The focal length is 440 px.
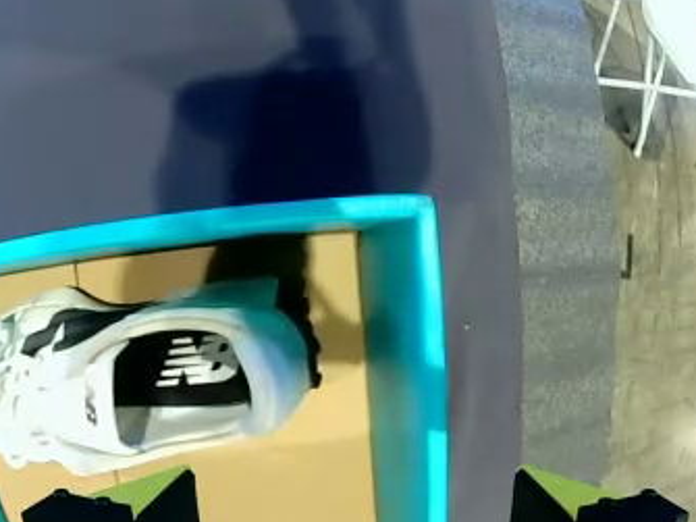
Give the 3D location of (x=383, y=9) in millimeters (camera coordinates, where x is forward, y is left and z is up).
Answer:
(311, -27, 202)

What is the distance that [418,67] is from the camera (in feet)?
1.035

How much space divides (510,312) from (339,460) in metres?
0.176

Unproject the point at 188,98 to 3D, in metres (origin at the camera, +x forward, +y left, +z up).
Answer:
(0.291, 0.116, 0.120)

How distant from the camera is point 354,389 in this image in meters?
0.307

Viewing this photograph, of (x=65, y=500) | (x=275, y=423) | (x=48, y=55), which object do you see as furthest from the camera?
(x=48, y=55)

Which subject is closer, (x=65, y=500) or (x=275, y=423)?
(x=65, y=500)

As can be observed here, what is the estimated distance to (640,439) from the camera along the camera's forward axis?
1.262 metres

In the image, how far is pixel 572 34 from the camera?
0.339 m

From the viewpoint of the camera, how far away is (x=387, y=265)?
229 mm

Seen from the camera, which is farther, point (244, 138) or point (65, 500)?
point (244, 138)

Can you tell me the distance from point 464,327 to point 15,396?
31.5 cm

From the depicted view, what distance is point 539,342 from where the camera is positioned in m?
0.338

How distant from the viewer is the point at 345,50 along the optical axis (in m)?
0.307

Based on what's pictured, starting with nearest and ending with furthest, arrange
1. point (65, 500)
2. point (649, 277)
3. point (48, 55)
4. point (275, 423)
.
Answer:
1. point (65, 500)
2. point (275, 423)
3. point (48, 55)
4. point (649, 277)

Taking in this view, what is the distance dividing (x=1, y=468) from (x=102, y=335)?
244 millimetres

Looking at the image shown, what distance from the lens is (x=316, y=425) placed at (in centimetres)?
30.4

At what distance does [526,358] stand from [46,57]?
47.4 cm

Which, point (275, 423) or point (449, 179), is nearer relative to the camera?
point (275, 423)

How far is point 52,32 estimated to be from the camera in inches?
10.67

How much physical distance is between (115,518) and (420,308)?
140 mm

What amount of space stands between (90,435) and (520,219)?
0.328m

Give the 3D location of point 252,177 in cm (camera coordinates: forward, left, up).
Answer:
(30.0, 6.7, 5.9)
